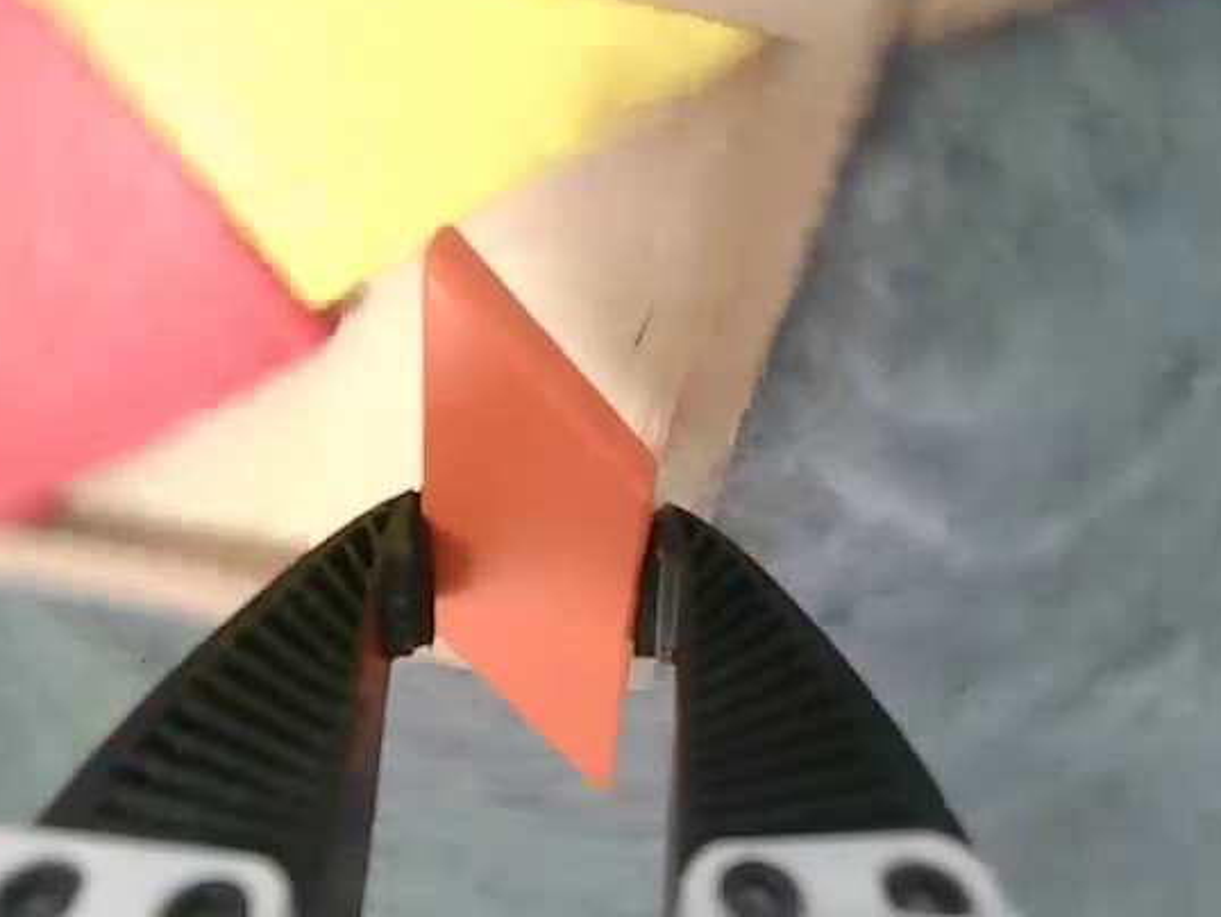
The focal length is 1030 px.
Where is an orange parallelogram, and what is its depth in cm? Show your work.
Position in the image: (527, 486)
Opposite edges: (423, 508), (652, 508)
Span in pixels = 652 − 423 = 229 px
True span ≈ 2.8 cm
Distance from the camera = focal length × true span ÷ span in pixels = 1030 × 2.8 ÷ 229 = 12.6 cm
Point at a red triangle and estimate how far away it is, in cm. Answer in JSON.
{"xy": [91, 305], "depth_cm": 14.9}
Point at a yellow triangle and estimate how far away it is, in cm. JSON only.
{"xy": [341, 123], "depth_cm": 13.5}
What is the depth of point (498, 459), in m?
0.118
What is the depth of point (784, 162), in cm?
13.5
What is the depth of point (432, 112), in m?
0.134
